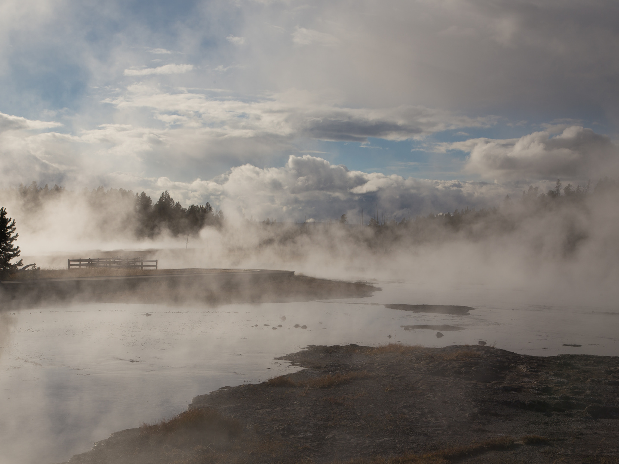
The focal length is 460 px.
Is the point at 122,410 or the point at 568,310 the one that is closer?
the point at 122,410

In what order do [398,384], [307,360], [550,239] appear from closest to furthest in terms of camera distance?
[398,384] < [307,360] < [550,239]

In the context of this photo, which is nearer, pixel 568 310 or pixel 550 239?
pixel 568 310

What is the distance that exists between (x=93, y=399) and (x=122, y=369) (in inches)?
90.7

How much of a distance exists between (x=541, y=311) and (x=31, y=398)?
2369 centimetres

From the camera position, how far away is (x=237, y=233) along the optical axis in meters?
70.0

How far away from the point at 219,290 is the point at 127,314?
9.66 m

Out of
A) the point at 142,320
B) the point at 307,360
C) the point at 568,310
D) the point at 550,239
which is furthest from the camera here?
the point at 550,239

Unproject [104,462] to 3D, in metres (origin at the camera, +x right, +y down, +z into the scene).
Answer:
(-2.97, 3.33, 6.57)

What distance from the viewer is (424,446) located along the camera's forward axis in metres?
7.13

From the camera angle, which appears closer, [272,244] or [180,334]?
[180,334]

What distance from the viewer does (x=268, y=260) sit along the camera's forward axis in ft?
193

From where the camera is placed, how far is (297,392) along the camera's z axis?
32.1ft

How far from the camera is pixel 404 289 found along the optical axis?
1378 inches

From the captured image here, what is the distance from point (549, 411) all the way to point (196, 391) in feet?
23.6

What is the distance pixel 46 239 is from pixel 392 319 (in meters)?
61.7

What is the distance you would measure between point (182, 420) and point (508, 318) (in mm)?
18396

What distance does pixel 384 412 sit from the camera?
870 cm

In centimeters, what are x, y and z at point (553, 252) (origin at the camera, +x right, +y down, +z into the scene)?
(2329, 200, 4392)

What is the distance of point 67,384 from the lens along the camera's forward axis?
32.8 ft

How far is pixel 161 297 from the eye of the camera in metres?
25.5

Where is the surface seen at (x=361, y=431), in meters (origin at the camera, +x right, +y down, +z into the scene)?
(0.89, 3.39, 7.78)

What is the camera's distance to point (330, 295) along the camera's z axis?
30.5 metres
